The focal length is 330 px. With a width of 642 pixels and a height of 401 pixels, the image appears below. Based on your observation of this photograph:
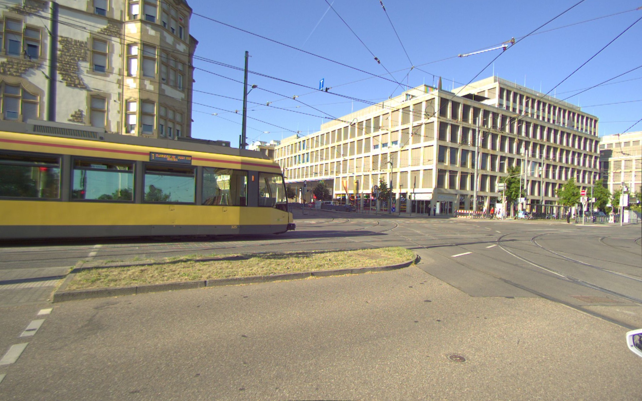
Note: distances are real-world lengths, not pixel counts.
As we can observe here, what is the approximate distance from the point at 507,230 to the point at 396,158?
4027 centimetres

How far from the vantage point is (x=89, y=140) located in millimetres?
9641

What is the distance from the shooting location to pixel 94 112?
850 inches

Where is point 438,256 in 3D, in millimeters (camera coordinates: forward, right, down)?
(9361, 3264, 1455)

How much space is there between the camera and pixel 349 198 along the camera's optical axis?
7368 cm

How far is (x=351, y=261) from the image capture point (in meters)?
7.60

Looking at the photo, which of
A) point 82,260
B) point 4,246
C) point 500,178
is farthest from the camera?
point 500,178

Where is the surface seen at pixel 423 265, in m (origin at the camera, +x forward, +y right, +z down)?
(7.95, 2.43, 1.46)

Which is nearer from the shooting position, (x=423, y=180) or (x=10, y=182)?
(x=10, y=182)

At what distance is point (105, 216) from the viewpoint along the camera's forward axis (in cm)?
979

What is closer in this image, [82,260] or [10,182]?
[82,260]

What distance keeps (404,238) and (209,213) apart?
25.9 ft

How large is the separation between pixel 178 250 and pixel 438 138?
51.1 meters

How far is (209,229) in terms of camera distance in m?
11.3

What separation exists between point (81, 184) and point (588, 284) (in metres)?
12.8

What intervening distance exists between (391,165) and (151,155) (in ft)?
178

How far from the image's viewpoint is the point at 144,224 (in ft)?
33.9

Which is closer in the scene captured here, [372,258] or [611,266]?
[372,258]

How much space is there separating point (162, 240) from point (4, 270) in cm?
470

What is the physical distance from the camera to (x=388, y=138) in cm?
6249

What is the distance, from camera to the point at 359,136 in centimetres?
7029

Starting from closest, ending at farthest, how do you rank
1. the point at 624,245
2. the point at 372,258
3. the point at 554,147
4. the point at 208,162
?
1. the point at 372,258
2. the point at 208,162
3. the point at 624,245
4. the point at 554,147

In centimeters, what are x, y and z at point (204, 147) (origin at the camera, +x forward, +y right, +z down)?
(1145, -413, -186)
